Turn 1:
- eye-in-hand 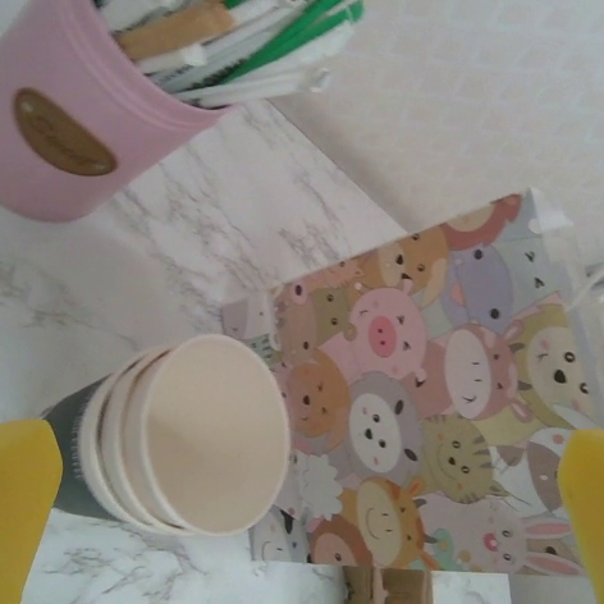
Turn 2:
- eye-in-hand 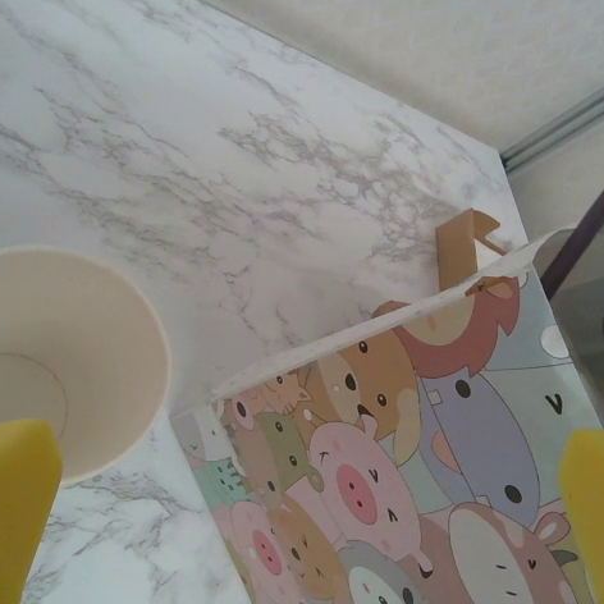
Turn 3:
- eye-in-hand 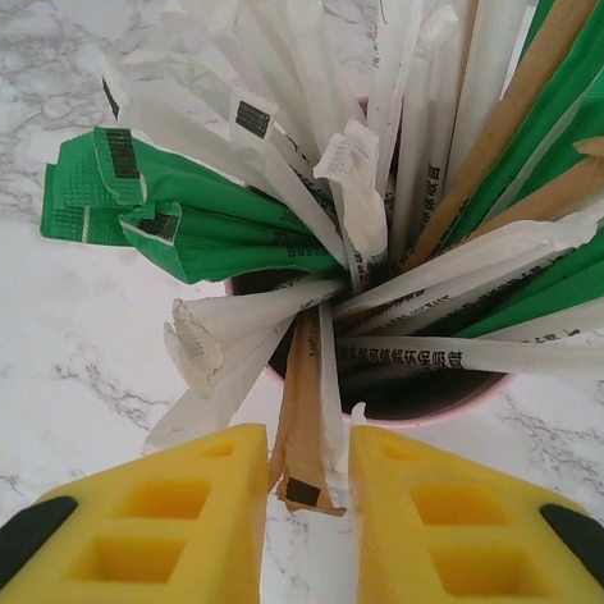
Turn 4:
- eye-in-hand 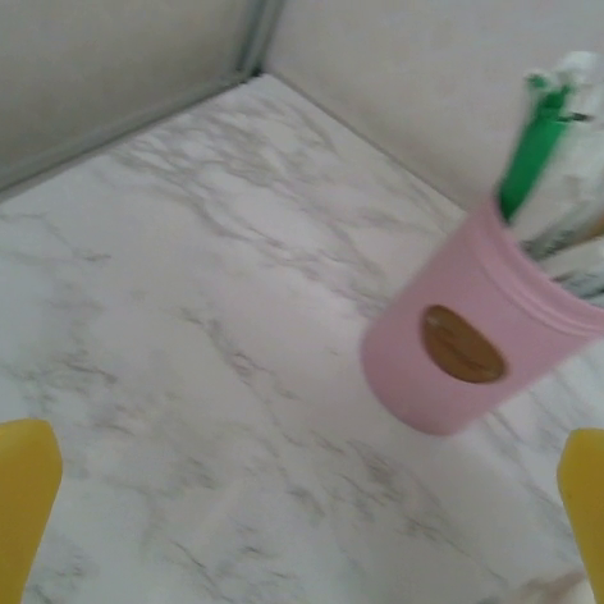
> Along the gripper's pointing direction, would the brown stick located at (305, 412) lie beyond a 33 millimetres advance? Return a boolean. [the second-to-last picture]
False
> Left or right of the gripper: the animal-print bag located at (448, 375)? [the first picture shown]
Right.
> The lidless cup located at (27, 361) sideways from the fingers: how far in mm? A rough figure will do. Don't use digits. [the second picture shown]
Left by one hundred fifty-two millimetres.
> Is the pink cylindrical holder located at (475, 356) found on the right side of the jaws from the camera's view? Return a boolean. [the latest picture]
True
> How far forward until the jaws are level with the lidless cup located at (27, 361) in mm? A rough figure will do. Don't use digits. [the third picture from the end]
One hundred forty-three millimetres.
